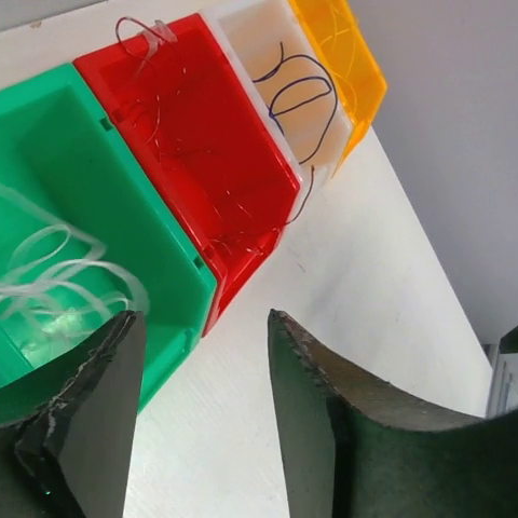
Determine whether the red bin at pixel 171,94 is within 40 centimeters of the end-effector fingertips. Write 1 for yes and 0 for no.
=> 1
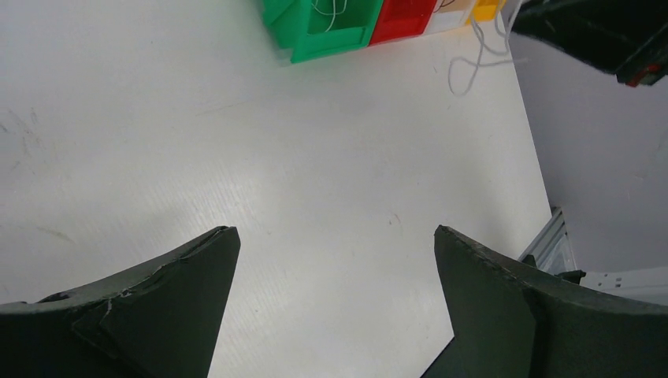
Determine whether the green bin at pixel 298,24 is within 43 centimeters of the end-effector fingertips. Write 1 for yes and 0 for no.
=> 1
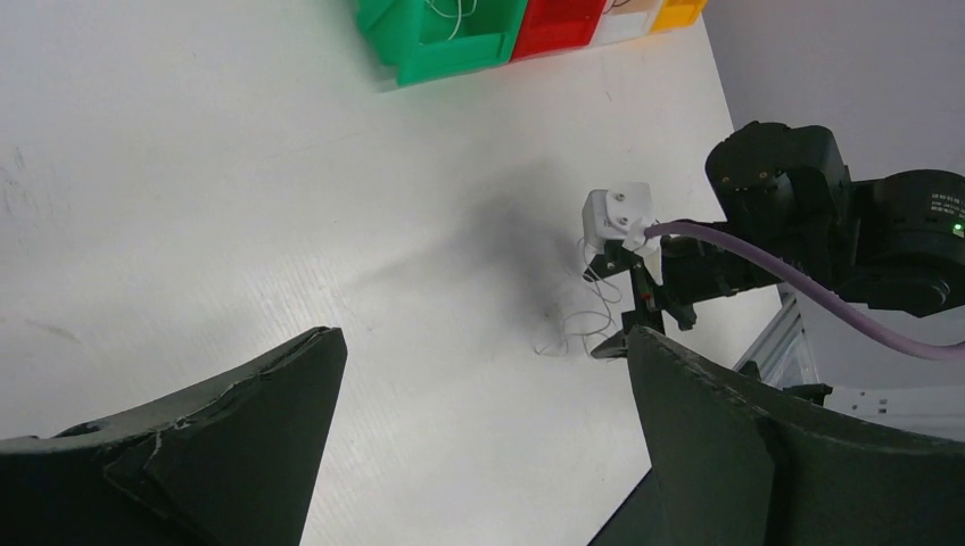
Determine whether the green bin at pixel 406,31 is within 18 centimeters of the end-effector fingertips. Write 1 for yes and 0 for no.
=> 0
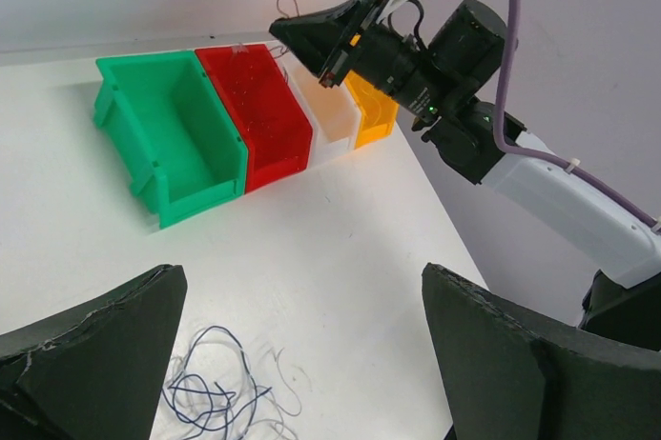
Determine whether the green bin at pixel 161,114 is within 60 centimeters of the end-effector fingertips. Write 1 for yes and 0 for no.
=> 1
